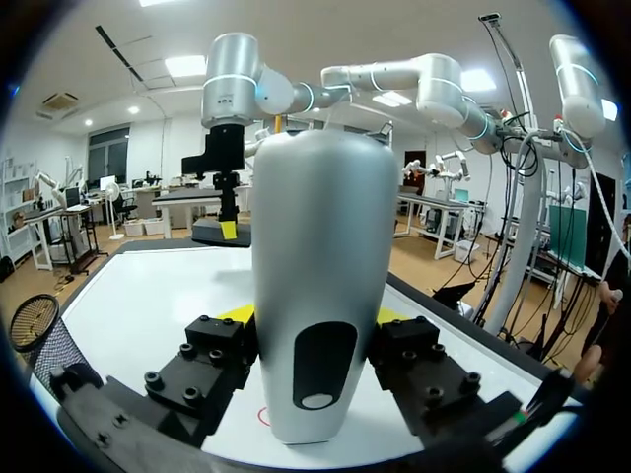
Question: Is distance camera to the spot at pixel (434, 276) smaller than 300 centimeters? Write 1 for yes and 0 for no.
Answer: 1

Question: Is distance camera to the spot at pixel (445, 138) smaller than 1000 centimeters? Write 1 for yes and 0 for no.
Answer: 1

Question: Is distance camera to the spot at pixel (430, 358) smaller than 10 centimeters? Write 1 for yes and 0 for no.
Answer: 1

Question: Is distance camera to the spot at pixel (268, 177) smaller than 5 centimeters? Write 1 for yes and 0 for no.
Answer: 0

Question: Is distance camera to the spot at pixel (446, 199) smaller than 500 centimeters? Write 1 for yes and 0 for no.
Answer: 1

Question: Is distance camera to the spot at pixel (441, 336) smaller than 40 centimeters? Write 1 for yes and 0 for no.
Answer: 1

